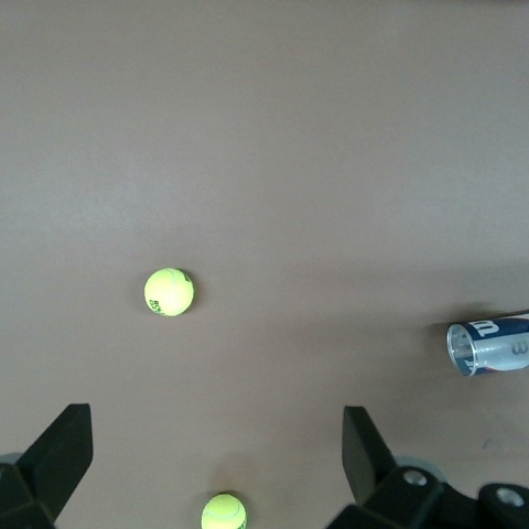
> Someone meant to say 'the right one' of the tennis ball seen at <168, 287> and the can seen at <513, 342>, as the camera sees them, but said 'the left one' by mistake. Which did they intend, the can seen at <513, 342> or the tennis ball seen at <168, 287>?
The can
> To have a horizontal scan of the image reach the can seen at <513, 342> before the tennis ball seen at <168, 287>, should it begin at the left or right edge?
Right
